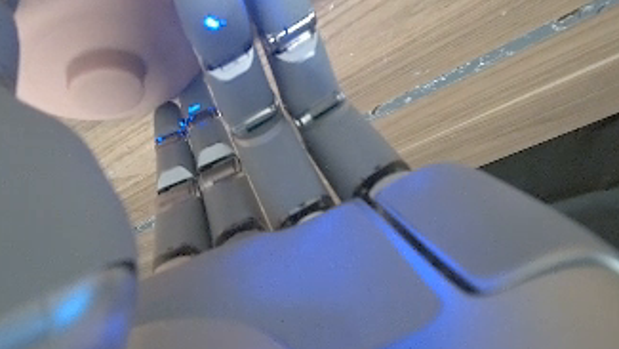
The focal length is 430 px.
Estimate the real-world distance between the spot at pixel (425, 252) and the spot at pixel (212, 290).
Answer:
35 mm
What's the straight distance from the spot at pixel (517, 325) over to the spot at pixel (286, 126)?
Answer:
68 mm
Please estimate how far the spot at pixel (505, 250) lies from the spot at pixel (597, 227).
Answer:
459 mm
between the spot at pixel (286, 126) and the spot at pixel (517, 325) which is further from camera
Answer:
the spot at pixel (286, 126)
Could you estimate how far the spot at pixel (597, 227) is from the camera?
Answer:
466 mm
From where the camera stands, is the spot at pixel (505, 250) or the spot at pixel (328, 119) closer?
Answer:
the spot at pixel (505, 250)
Could you estimate how far the spot at pixel (212, 290) is from the camera?
Answer:
71 mm
